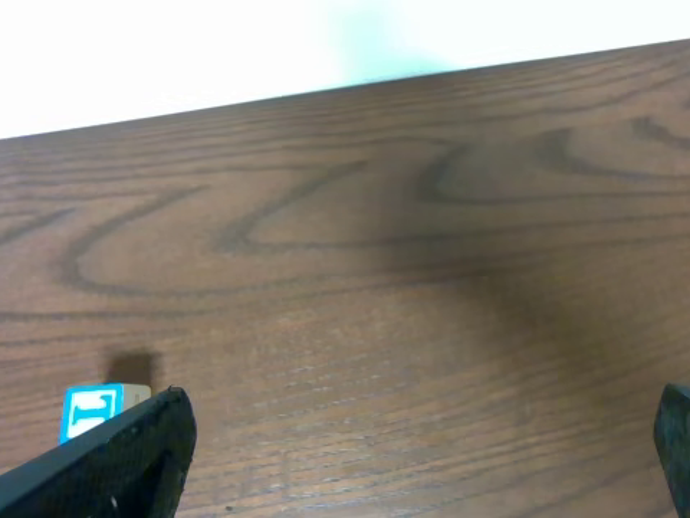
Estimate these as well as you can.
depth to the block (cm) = 24.3
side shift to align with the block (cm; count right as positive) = -16.9
